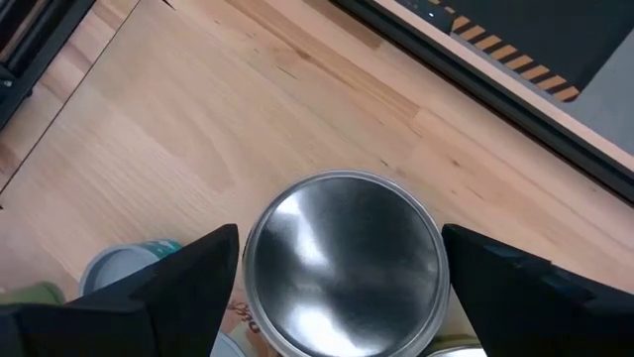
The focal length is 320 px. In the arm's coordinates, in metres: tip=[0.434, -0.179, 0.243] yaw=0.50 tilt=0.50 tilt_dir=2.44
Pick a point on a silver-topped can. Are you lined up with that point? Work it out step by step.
Silver-topped can: pixel (342, 263)
Where the gripper would land: (346, 235)
Gap right in the image ≈ -0.001 m
Gap up in the image ≈ -0.008 m
Image right, in the arm's axes = (cos(yaw), sin(yaw)) = (cos(0.50), sin(0.50)) = (0.878, 0.479)
Image up, in the arm's axes = (-sin(yaw), cos(yaw)) = (-0.479, 0.878)
Move = gap right × image right + gap up × image up = -0.001 × (0.878, 0.479) + (-0.008) × (-0.479, 0.878) = (0.003, -0.008) m
Target = tip + move = (0.434, -0.179) + (0.003, -0.008) = (0.437, -0.187) m
Length of the move = √(0.003² + (-0.008)²) = 0.009 m
Lined up (within 0.02 m)? 0.009 < 0.02, so yes
